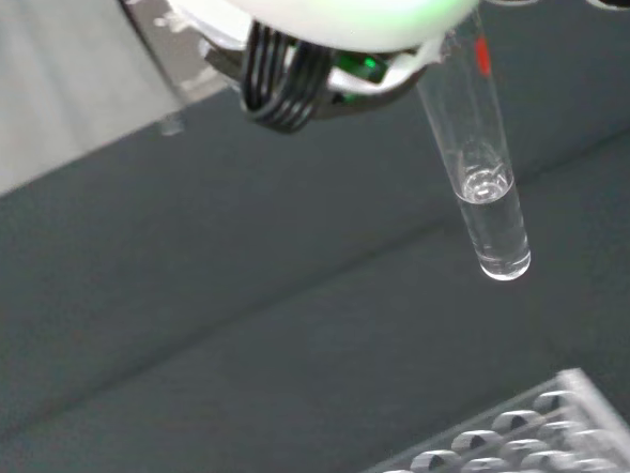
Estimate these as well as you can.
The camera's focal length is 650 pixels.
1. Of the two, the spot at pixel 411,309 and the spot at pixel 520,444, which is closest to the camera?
The spot at pixel 520,444, by the look of it.
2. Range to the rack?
Somewhere near 14.0 inches.
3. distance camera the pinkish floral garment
I'd need a view that shows the pinkish floral garment, and this one doesn't.
